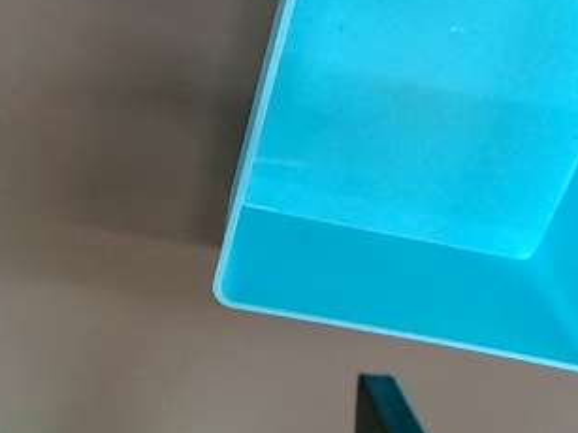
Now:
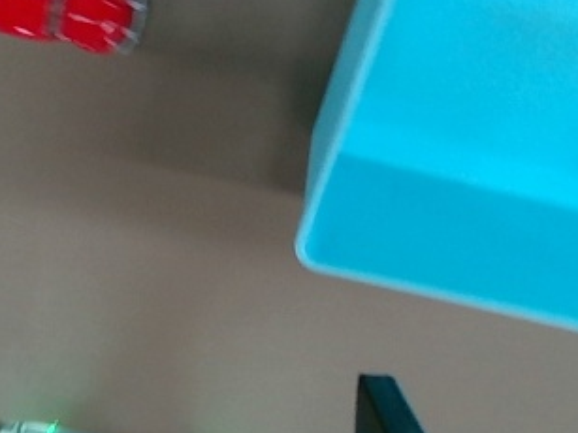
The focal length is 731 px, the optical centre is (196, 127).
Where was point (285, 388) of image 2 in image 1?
[223, 431]
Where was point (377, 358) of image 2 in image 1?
[304, 397]
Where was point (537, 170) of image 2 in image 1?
[424, 215]
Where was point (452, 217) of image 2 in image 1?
[351, 258]
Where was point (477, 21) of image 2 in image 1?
[359, 90]
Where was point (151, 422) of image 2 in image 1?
out of view
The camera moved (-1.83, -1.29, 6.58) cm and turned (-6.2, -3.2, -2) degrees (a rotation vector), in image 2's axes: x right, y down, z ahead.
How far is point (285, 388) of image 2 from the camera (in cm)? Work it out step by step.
Same point in image 1: (223, 431)
Lens distortion: small
With the camera's turn undone = (223, 431) rotated by (6.2, 3.2, 2) degrees = (253, 344)
Parallax in y = 344 − 388 = -44 px
Pixels from centre = 344 − 127 = 217 px
Depth = (focal length × move down − pixels from centre × move ahead) ÷ parallax = (731 × (-1.29) − 217 × 6.58) ÷ (-44) = (-942.99 − 1427.86) ÷ (-44) = -2370.85 ÷ (-44) = 53.9 cm
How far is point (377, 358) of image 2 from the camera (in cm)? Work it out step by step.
Same point in image 1: (304, 397)
Lens distortion: small
With the camera's turn undone = (304, 397) rotated by (6.2, 3.2, 2) degrees = (334, 316)
Parallax in x = 334 − 377 = -43 px
Pixels from centre = 334 − 196 = 138 px
Depth = (focal length × move right − pixels from centre × move ahead) ÷ parallax = (731 × (-1.83) − 138 × 6.58) ÷ (-43) = (-1337.73 − 908.04) ÷ (-43) = -2245.77 ÷ (-43) = 52.2 cm
